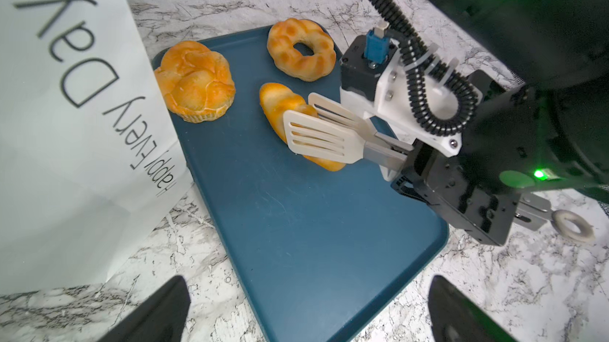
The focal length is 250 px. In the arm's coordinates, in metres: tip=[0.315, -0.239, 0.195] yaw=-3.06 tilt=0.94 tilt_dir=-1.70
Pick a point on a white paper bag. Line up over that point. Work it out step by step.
White paper bag: pixel (64, 161)
Where the gripper would land: (252, 279)
Offset right in the image ≈ -0.101 m
Offset up in the image ≈ 0.046 m
Image right, in the arm's axes = (cos(yaw), sin(yaw)) = (cos(-3.06), sin(-3.06)) = (-0.997, -0.082)
Image up, in the arm's axes = (-sin(yaw), cos(yaw)) = (0.082, -0.997)
Move = offset right × image right + offset up × image up = -0.101 × (-0.997, -0.082) + 0.046 × (0.082, -0.997) = (0.104, -0.038) m
New position = tip + move = (0.315, -0.239) + (0.104, -0.038) = (0.419, -0.277) m
Distance to move = √(0.104² + (-0.038)²) = 0.111 m
Already lined up (within 0.02 m)? 0.111 ≥ 0.02, so no
